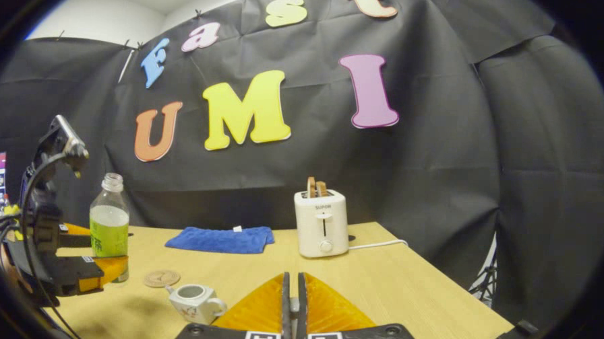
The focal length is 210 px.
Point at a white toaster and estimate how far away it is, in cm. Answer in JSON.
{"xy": [320, 210], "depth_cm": 48.3}
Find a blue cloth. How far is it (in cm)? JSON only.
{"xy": [197, 239], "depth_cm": 63.1}
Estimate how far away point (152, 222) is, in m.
0.848
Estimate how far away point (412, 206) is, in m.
0.643
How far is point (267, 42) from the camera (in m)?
0.737
